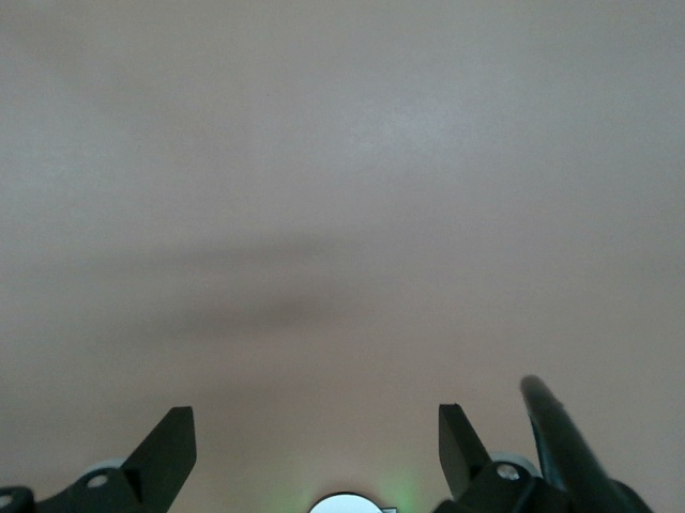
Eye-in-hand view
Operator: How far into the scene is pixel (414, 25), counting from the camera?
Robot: 587 millimetres.
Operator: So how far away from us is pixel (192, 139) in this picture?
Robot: 615 millimetres.
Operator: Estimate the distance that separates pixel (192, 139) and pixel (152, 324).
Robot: 302 millimetres.
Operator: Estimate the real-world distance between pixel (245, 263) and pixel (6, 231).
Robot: 374 millimetres.
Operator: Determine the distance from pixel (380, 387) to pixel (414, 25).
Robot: 561 millimetres.
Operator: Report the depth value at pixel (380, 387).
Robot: 692 millimetres.
